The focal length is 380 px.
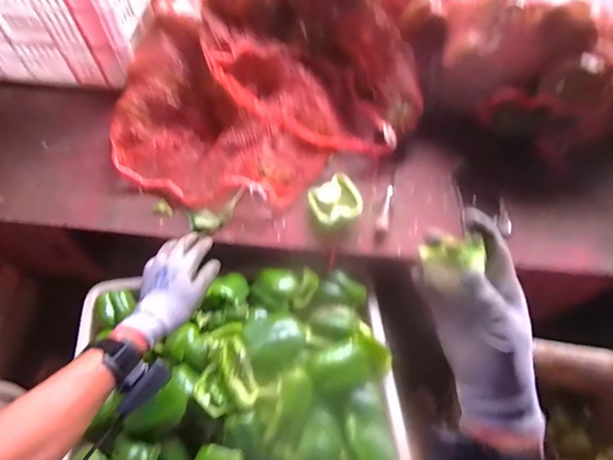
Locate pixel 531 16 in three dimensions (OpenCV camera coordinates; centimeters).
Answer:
(35.6, -33.9, 60.9)

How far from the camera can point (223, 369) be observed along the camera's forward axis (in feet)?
1.874

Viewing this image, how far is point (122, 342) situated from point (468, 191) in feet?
2.055

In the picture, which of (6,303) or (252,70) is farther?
(6,303)

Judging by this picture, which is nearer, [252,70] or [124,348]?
[124,348]

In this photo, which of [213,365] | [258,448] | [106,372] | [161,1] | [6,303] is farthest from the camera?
[6,303]

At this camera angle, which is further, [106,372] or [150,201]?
[150,201]

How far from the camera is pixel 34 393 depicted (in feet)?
1.244

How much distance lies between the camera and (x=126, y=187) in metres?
0.707

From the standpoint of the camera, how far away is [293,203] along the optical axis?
704 millimetres

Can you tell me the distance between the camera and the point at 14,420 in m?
0.356

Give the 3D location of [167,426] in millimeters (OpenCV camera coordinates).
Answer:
(-193, 273, 533)

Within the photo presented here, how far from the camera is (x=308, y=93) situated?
739mm

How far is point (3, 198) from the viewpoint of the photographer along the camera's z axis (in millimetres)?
699

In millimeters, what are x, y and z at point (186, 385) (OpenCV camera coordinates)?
(-174, 225, 556)

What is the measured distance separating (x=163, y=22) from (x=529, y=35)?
655mm

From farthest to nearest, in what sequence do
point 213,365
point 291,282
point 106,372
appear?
point 291,282 > point 213,365 > point 106,372

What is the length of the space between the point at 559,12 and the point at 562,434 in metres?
0.790

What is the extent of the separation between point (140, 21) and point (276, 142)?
410mm

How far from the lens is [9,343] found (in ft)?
3.036

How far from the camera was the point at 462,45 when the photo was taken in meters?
0.691

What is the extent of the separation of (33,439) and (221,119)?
1.927ft

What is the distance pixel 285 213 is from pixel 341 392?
31.1cm
